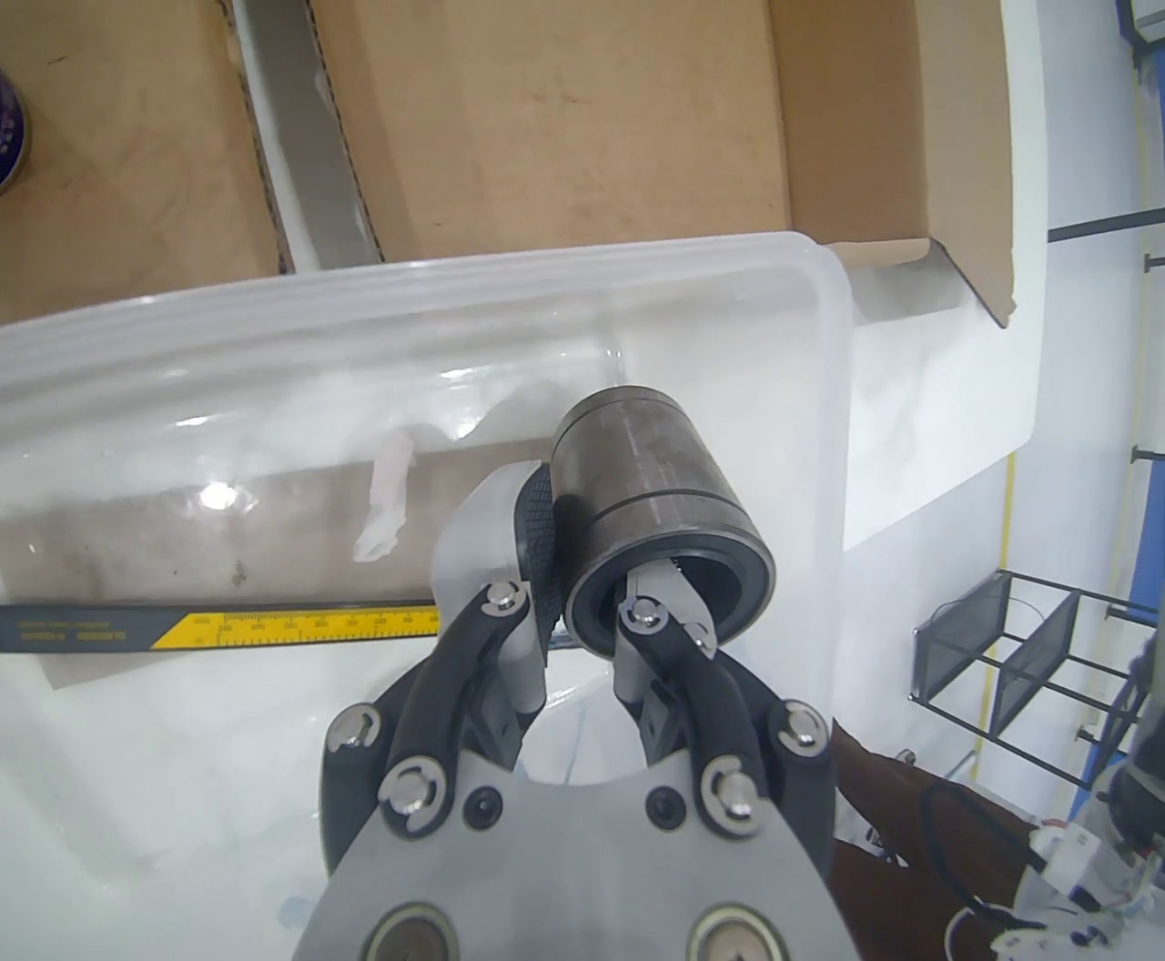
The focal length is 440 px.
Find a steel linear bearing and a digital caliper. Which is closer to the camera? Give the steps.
Steel linear bearing: pixel (651, 490), depth: about 10.8 cm
Digital caliper: pixel (228, 627), depth: about 14.6 cm
Comparison: 10.8 < 14.6
Closer: steel linear bearing
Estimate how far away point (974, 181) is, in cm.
23.2
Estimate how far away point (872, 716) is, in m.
1.752
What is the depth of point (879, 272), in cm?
25.9
